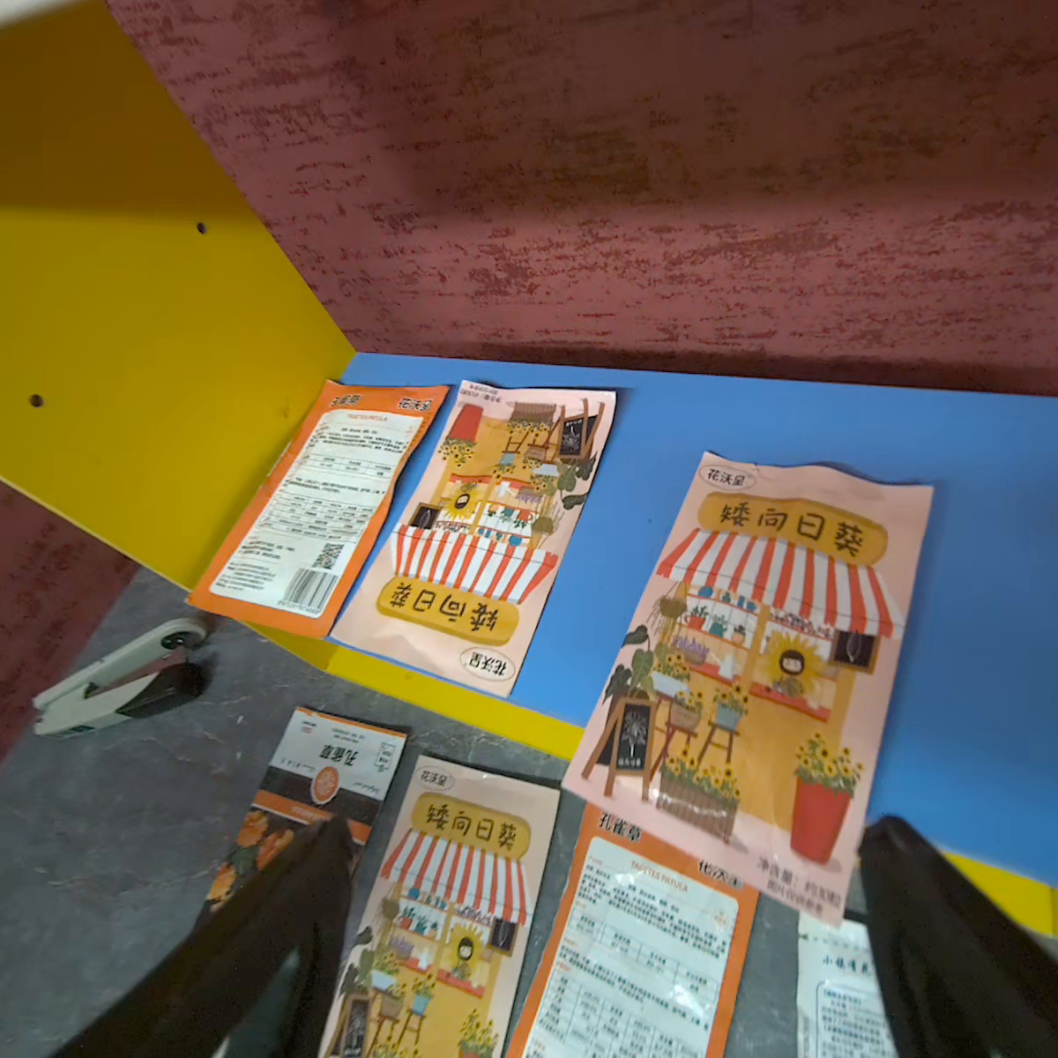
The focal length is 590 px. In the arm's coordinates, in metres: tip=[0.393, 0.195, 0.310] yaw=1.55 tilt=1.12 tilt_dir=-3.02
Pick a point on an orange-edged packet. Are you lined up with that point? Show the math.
Orange-edged packet: at (285, 567)
Spot straight below the gripper: (749, 950)
Offset right in the image ≈ -0.236 m
Offset up in the image ≈ 0.172 m
Image right, in the arm's axes = (cos(yaw), sin(yaw)) = (cos(1.55), sin(1.55)) = (0.021, 1.000)
Image up, in the arm's axes = (-sin(yaw), cos(yaw)) = (-1.000, 0.021)
Move = offset right × image right + offset up × image up = -0.236 × (0.021, 1.000) + 0.172 × (-1.000, 0.021) = (-0.177, -0.232) m
New position = tip + move = (0.393, 0.195) + (-0.177, -0.232) = (0.216, -0.037) m
Distance to move = √((-0.177)² + (-0.232)²) = 0.292 m
Lined up (within 0.02 m)? 0.292 ≥ 0.02, so no
